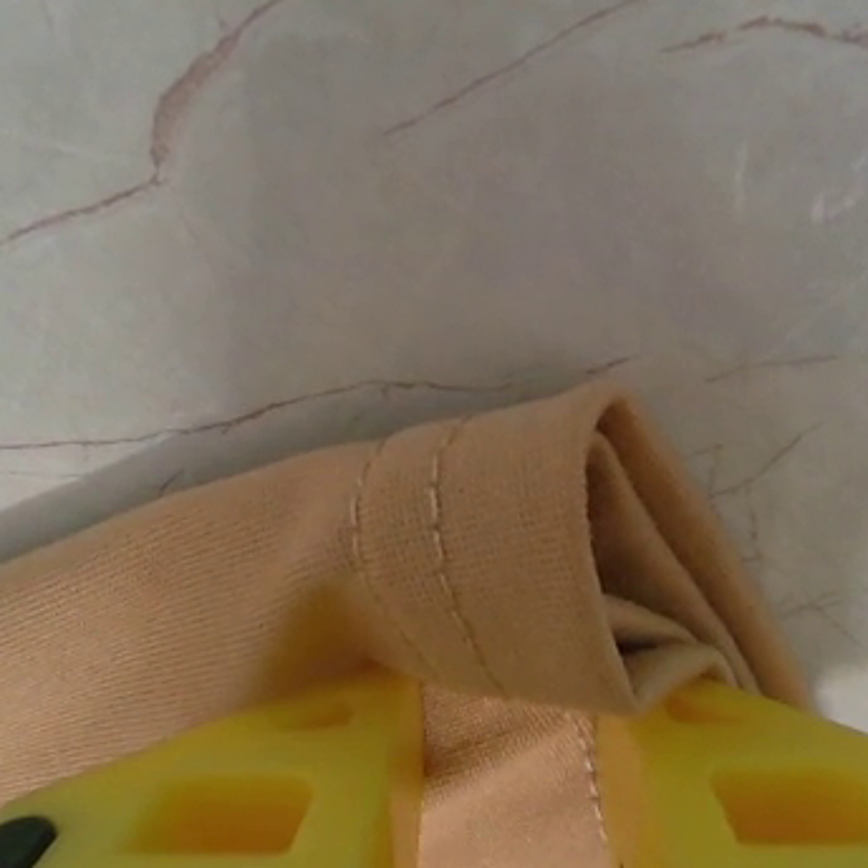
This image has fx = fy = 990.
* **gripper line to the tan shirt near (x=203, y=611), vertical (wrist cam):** Up: 1.4 cm
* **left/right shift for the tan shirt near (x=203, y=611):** Left: 2.6 cm
